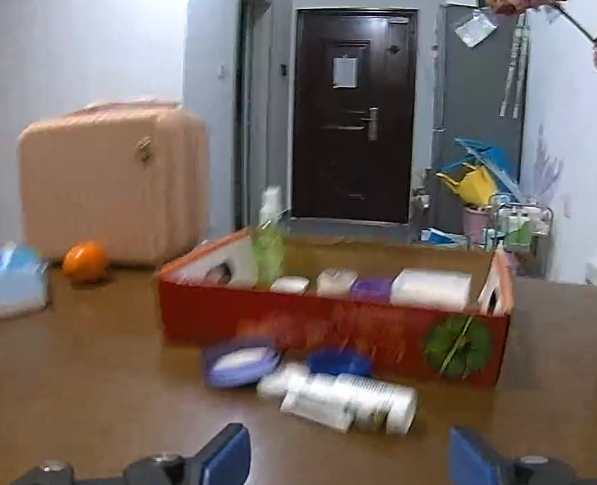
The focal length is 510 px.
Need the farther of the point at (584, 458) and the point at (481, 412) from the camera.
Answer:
point at (481, 412)
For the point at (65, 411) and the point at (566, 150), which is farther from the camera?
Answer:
point at (566, 150)
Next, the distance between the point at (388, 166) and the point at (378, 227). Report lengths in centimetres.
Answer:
61.6
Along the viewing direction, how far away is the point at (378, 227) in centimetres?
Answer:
472.7
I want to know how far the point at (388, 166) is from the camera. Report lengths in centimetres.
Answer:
483.5
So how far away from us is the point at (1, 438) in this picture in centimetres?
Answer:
32.1
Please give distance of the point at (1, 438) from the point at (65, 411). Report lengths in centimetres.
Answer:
6.0
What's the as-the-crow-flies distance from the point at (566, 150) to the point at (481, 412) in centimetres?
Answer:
185.6
